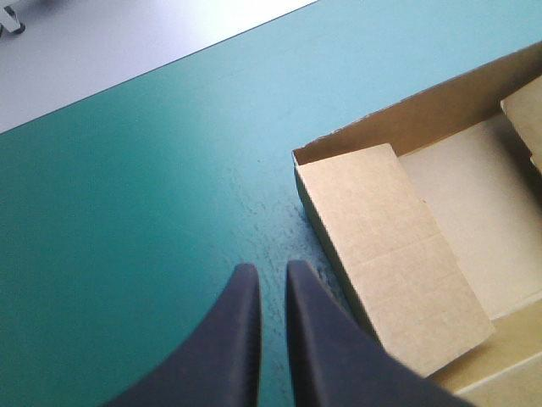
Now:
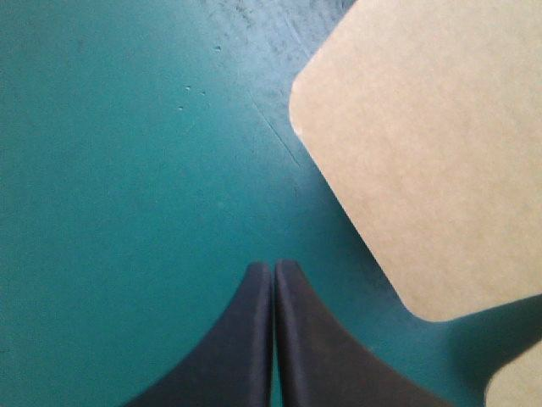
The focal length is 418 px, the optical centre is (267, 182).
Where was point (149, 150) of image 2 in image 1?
out of view
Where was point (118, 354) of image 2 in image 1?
out of view
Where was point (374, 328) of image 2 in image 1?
out of view
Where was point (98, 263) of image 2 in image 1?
out of view
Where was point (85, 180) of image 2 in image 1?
out of view
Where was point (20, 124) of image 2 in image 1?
out of view
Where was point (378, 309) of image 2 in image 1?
out of view
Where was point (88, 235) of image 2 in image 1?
out of view
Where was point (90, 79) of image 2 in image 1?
out of view
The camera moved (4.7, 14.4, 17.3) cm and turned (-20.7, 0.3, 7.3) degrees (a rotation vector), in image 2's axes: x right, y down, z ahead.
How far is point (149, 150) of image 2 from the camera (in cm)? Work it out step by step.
Match in image 1: out of view, so can't triangulate
Estimated depth ≈ 26.5 cm
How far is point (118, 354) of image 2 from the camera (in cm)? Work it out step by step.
Match in image 1: out of view, so can't triangulate
Estimated depth ≈ 26.9 cm
